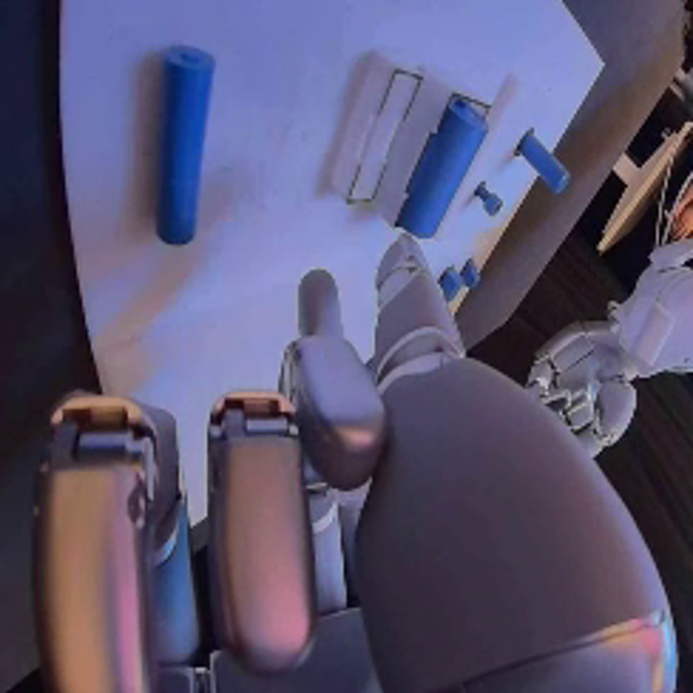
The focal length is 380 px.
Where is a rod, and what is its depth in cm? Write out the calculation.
Pixel: (186, 137)
Opposite edges: (179, 243), (189, 47)
Size in the image = √((189 - 179)² + (243 - 47)²) = 196 px
True size ≈ 5.0 cm
Distance from the camera = focal length · true size / size in the image = 380 · 5.0 / 196 = 9.7 cm
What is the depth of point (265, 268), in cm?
17.8
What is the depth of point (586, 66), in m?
0.267
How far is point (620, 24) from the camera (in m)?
0.259
